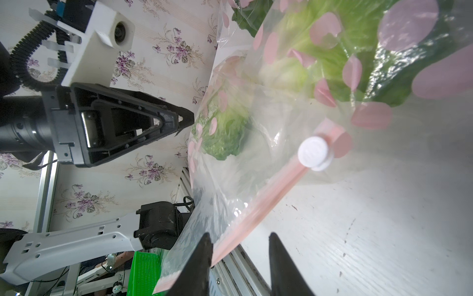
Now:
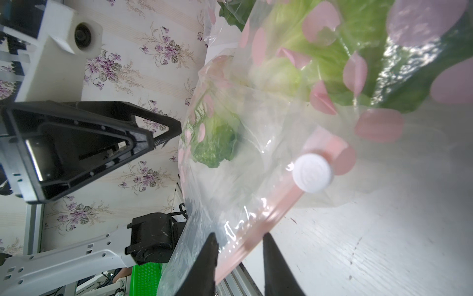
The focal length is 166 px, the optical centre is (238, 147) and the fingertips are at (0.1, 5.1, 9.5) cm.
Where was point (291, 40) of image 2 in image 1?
[299, 43]
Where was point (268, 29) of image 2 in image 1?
[279, 34]
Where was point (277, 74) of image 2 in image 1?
[285, 73]
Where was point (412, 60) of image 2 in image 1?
[397, 62]
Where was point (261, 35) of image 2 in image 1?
[273, 38]
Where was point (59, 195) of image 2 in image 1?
[100, 162]
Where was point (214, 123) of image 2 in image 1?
[226, 117]
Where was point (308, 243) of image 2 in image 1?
[307, 227]
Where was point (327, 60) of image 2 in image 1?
[329, 62]
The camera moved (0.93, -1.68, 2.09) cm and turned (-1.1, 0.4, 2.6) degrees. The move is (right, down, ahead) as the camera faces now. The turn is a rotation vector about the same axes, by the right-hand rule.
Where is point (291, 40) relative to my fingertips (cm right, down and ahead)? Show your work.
Same point in image 1: (299, 43)
Lens distortion: small
Without the rotation = (299, 43) rotated by (1.1, -0.4, -2.6) degrees = (294, 36)
Disparity in y = 36 - 40 = -4 px, too small to triangulate
Depth: about 10.7 cm
Right of the camera: about 3.4 cm
Down from the camera: about -6.4 cm
Offset = (right, down, depth) - fingertips = (3.4, -6.4, 10.7) - (0.1, 5.1, 9.5) = (3.3, -11.5, 1.2) cm
Between the fingers? no
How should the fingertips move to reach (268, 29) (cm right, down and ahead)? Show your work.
Same point in image 1: (279, 34)
Lens distortion: small
Without the rotation = (279, 34) rotated by (1.1, -0.4, -2.6) degrees = (273, 28)
Disparity in x = 273 - 268 = 5 px, too small to triangulate
Depth: about 12.1 cm
Right of the camera: about 2.2 cm
Down from the camera: about -8.0 cm
Offset = (right, down, depth) - fingertips = (2.2, -8.0, 12.1) - (0.1, 5.1, 9.5) = (2.1, -13.1, 2.6) cm
Between the fingers? no
